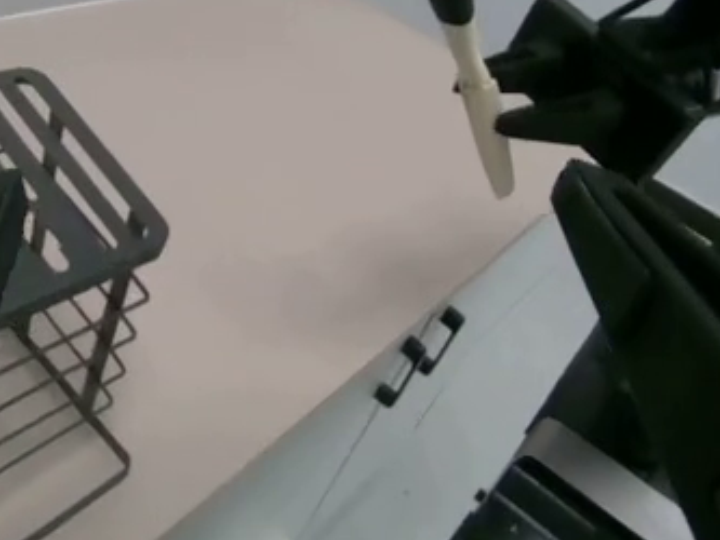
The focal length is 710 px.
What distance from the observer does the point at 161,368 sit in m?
0.504

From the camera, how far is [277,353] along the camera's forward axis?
559mm

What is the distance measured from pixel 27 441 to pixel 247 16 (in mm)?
762

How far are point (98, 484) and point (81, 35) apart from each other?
0.592m

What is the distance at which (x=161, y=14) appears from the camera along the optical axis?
36.22 inches

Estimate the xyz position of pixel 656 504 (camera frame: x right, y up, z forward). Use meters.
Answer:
(0.213, -0.172, 0.569)

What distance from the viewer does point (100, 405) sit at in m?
0.462

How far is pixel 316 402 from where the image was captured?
1.773 ft

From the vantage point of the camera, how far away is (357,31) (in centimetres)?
110.9

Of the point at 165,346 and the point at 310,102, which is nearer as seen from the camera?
the point at 165,346

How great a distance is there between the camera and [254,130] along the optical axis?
78.2 cm

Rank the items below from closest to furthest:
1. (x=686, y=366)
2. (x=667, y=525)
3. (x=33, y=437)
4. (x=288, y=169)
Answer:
(x=686, y=366), (x=33, y=437), (x=667, y=525), (x=288, y=169)

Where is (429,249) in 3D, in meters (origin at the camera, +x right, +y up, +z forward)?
(0.066, 0.021, 0.738)

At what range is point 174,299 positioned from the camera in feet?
1.823

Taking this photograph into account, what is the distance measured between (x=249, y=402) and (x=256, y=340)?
0.061 m

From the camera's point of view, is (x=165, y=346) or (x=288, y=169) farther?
(x=288, y=169)

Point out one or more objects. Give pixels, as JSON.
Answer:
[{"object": "rack", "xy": [33, 137]}, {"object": "white utensil", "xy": [463, 29]}]

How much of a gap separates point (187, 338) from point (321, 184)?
10.88 inches
